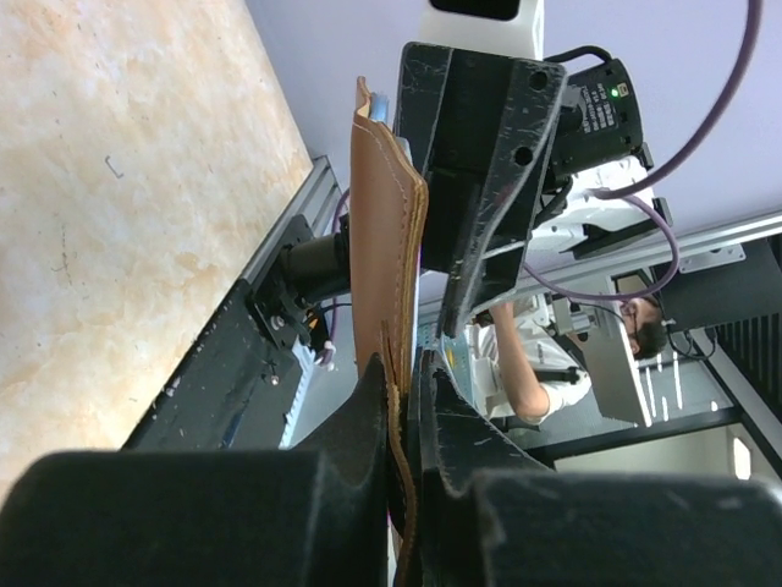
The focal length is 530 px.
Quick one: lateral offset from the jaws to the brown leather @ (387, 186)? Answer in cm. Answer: 0.5 cm left
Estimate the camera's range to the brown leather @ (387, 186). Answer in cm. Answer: 11.8 cm
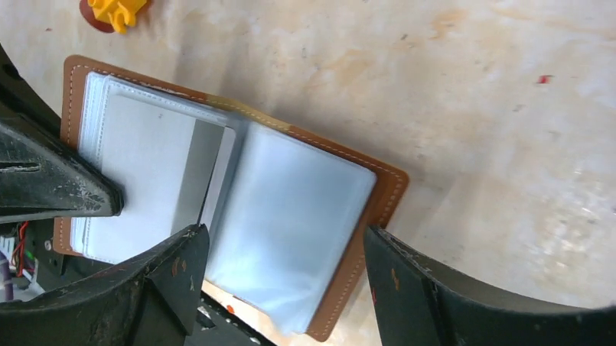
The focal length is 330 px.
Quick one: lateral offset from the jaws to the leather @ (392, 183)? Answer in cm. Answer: 4.7 cm right
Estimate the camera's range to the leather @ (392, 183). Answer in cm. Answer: 14.3 cm
